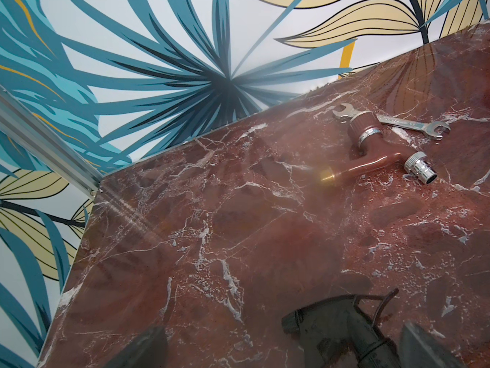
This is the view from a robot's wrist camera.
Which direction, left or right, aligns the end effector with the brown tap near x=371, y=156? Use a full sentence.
From the hand's current position, the brown tap near x=371, y=156 is to the right.

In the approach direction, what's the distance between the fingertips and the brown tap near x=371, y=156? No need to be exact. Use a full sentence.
Along the tool axis, the brown tap near x=371, y=156 sits beyond the tool tip by 20 centimeters.

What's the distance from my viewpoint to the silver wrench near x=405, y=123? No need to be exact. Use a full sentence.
Along the camera's viewing axis, the silver wrench near x=405, y=123 is 31 centimeters out.

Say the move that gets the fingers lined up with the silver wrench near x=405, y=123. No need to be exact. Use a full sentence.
In the plane at right angles to the fingers, the tool must move to align with the silver wrench near x=405, y=123 by 16 centimeters right and 2 centimeters up.

